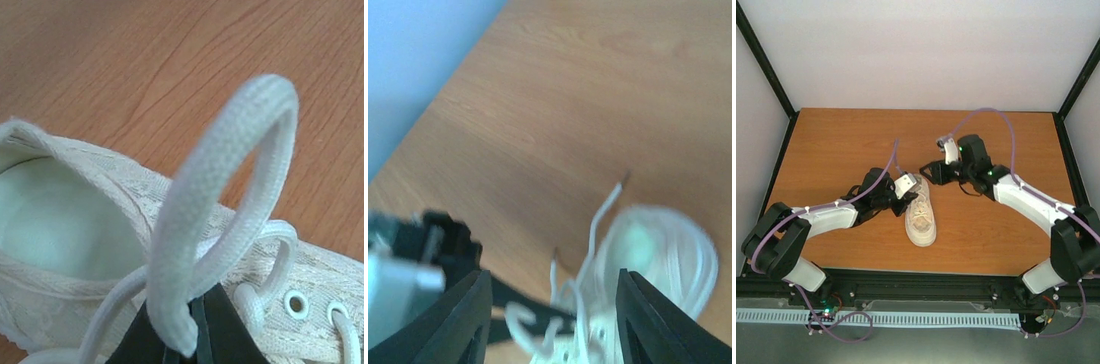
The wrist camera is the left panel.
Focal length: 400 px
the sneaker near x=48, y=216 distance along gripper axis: 4.4 centimeters
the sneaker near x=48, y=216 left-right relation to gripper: left
